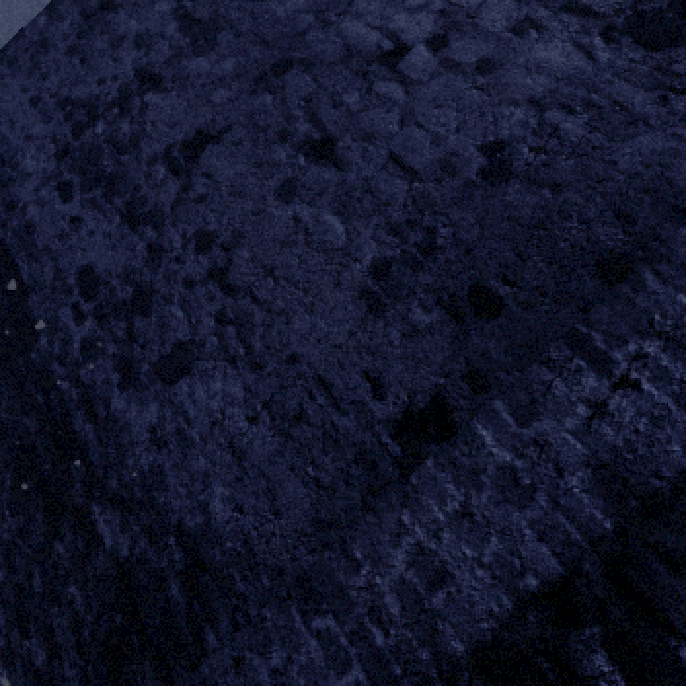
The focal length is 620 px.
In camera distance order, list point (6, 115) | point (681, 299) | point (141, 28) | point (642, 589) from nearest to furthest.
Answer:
point (642, 589) < point (681, 299) < point (141, 28) < point (6, 115)

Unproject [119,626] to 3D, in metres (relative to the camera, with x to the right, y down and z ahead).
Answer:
(-0.96, 1.26, 2.87)

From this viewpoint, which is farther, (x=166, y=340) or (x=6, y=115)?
(x=6, y=115)

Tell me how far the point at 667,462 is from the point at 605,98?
194cm

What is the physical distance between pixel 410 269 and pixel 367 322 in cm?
31

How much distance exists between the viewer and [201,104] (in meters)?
4.12

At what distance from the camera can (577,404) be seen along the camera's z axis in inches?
59.3

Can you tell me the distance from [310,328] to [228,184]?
118 centimetres

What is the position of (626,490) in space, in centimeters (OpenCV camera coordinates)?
(66, 34, 137)

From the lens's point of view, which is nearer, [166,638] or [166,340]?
[166,638]

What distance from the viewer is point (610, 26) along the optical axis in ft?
9.19

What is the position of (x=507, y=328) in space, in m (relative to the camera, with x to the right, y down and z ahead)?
(0.68, -0.06, 2.48)

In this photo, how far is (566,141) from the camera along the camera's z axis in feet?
8.80

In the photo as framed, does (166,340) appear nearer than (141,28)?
Yes

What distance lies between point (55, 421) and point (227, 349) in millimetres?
1128

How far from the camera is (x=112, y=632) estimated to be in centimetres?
288

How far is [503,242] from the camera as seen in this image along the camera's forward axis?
8.67 feet

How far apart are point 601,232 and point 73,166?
3611 millimetres

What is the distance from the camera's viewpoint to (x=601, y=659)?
1253 millimetres

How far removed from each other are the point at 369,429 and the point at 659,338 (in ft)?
4.54

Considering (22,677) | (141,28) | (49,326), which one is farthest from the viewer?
(141,28)

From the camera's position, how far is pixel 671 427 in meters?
1.37

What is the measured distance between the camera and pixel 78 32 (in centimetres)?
540
